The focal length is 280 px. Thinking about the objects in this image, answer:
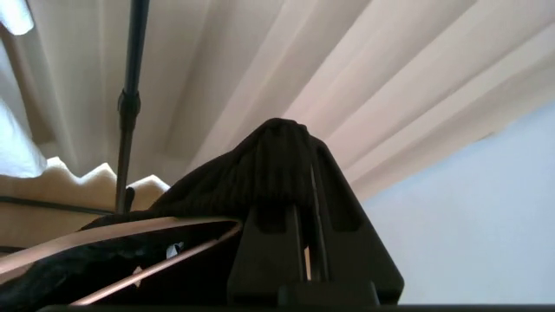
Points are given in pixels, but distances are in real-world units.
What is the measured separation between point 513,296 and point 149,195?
4.193 feet

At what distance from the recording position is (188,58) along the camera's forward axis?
2.318 ft

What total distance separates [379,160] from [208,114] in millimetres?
656

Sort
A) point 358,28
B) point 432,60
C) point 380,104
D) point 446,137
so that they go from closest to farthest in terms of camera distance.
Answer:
point 358,28 → point 432,60 → point 380,104 → point 446,137

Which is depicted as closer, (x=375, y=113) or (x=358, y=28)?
(x=358, y=28)

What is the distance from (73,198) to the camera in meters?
1.081

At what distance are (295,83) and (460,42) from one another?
380 mm

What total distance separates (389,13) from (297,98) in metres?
0.286

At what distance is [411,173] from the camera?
1.079m

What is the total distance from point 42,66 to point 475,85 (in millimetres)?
1060

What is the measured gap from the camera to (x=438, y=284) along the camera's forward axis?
3.006ft

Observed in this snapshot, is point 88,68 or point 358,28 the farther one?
point 88,68

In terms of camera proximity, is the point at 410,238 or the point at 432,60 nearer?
the point at 432,60

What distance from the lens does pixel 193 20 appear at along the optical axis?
614mm

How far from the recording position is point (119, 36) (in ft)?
2.020

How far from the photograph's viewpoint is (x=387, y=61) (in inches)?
26.36

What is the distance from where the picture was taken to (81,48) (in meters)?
0.637

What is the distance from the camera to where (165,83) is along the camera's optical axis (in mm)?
746

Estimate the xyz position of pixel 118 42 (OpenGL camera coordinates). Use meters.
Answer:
(-0.356, 0.255, -0.632)

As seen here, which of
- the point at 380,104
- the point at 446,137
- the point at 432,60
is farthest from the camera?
the point at 446,137

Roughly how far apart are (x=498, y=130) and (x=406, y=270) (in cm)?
56.7

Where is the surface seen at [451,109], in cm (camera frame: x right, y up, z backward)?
(51.6, 13.7, -83.3)

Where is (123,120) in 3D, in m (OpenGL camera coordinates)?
(-0.262, 0.060, -0.483)
